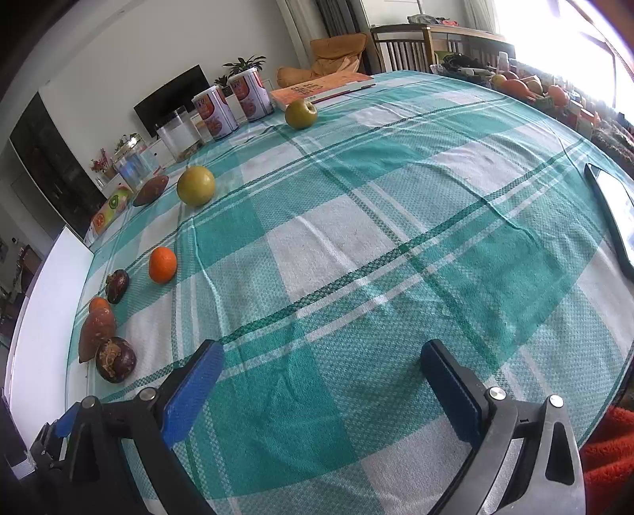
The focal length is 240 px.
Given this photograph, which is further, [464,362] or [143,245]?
[143,245]

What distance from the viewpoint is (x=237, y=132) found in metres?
0.424

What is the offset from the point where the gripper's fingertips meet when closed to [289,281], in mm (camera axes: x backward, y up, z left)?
(-31, 31, 23)

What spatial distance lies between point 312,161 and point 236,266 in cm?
14.7

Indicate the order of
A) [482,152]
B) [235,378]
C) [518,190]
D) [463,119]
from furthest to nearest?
[463,119] > [482,152] > [518,190] > [235,378]

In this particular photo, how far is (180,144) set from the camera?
42.0cm

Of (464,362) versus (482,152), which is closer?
(464,362)

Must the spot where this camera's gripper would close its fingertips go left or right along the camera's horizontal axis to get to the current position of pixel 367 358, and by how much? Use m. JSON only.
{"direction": "right", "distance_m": 0.022}

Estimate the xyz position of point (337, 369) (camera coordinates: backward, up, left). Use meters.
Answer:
(-0.118, -0.050, -0.008)

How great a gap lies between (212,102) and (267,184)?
0.322 metres

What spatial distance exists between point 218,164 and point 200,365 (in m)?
0.344

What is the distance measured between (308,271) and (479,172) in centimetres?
17.7

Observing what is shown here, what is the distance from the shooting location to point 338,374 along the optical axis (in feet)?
0.382

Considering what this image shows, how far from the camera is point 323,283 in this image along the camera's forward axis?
0.498 feet

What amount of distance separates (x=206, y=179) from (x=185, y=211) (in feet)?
0.187

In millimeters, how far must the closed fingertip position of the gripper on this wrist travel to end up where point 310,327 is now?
12

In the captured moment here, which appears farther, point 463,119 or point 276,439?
point 463,119

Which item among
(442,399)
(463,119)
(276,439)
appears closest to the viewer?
(442,399)

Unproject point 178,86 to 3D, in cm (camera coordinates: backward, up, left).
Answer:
(-169.7, 198.6, 152.6)

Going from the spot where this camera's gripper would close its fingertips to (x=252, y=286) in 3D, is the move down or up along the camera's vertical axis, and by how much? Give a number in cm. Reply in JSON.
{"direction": "up", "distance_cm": 2.7}

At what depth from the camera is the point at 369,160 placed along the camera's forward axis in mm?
221

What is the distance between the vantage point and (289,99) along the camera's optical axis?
399 millimetres

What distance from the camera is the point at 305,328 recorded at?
0.451 ft

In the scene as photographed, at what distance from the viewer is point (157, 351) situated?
15.6 centimetres

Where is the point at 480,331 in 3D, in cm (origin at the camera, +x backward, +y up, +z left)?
(-10.6, -3.1, -8.4)

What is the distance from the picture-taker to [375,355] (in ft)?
0.385
